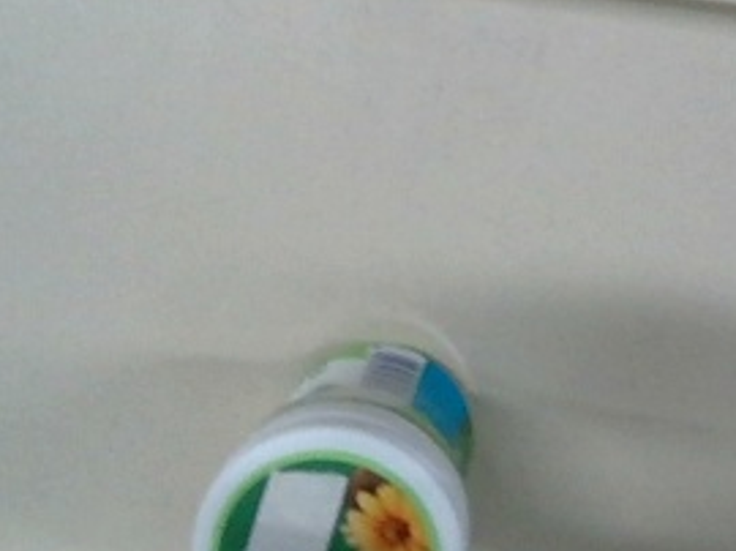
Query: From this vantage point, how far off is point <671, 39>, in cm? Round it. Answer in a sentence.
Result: The estimated depth of point <671, 39> from the camera is 27 cm.
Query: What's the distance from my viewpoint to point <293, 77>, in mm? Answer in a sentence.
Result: The camera is separated from point <293, 77> by 285 mm.
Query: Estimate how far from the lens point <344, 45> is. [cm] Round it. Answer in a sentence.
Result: The camera sees point <344, 45> at a depth of 28 cm.
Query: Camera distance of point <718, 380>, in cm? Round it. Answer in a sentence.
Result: Along the camera's viewing axis, point <718, 380> is 28 cm out.
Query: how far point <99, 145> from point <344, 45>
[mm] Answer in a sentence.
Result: A straight line from point <99, 145> to point <344, 45> would be 72 mm long.
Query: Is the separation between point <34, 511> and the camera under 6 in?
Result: no
